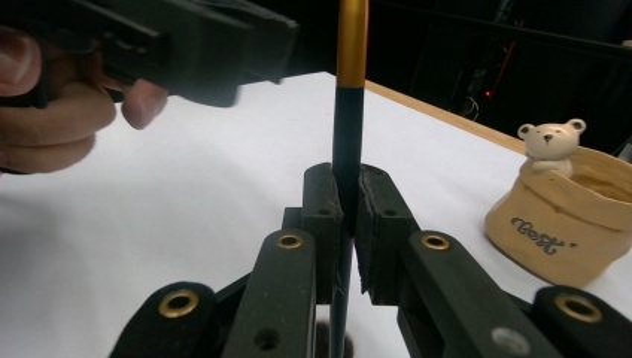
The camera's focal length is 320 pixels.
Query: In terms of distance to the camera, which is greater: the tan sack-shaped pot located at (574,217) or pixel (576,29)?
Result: pixel (576,29)
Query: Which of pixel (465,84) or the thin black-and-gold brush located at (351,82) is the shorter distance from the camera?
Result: thin black-and-gold brush located at (351,82)
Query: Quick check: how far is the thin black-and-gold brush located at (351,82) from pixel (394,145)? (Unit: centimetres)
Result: 32.2
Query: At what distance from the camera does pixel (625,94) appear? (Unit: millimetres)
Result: 1355
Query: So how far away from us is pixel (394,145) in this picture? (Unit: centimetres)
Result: 39.3
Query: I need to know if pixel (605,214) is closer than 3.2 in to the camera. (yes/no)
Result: No
